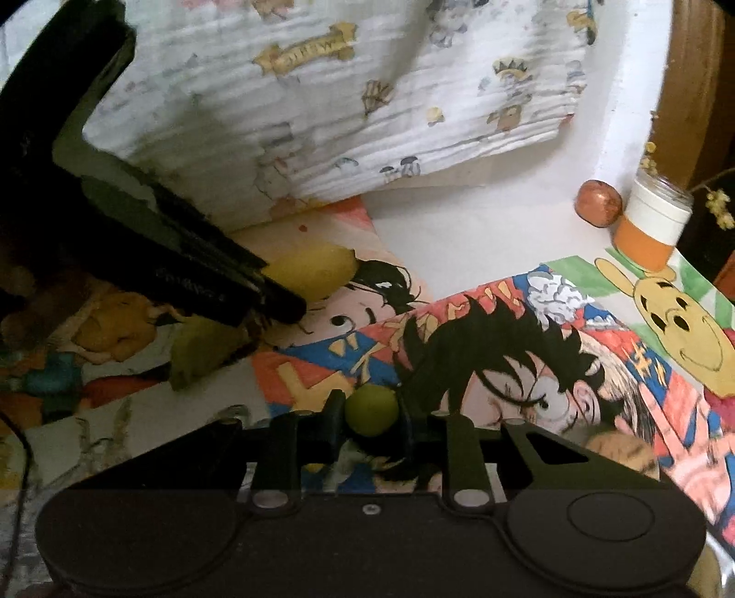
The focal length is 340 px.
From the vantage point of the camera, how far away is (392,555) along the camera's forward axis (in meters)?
0.042

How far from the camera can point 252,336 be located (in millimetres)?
212

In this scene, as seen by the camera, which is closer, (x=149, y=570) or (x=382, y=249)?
(x=149, y=570)

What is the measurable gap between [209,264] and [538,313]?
0.231 m

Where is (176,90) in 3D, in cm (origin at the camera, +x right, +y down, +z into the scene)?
(-12.3, -14.4, 15.6)

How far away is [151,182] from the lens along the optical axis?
157 mm

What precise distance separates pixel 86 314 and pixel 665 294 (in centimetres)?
57.4

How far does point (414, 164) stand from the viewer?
0.894 feet

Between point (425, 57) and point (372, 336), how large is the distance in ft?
0.739

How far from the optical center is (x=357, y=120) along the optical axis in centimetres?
22.9

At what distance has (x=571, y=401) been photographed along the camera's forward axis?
0.623ft

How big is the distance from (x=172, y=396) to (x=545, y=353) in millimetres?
241

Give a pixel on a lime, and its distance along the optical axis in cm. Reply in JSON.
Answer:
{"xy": [371, 409], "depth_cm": 13.5}

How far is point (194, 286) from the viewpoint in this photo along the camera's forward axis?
0.368 ft

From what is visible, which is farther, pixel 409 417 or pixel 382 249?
pixel 382 249

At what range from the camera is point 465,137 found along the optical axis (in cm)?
26.5

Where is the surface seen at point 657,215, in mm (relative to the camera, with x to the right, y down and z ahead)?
(319, -113, 270)

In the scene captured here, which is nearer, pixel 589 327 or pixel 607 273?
pixel 589 327
